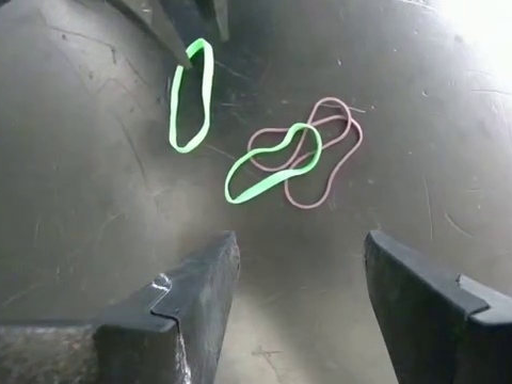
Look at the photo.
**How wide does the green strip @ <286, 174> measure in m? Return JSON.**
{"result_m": 0.026}

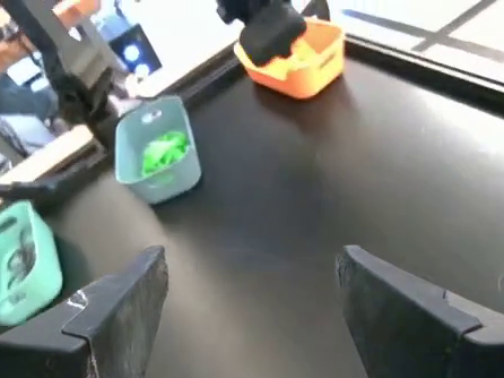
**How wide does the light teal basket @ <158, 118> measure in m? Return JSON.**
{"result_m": 0.112}

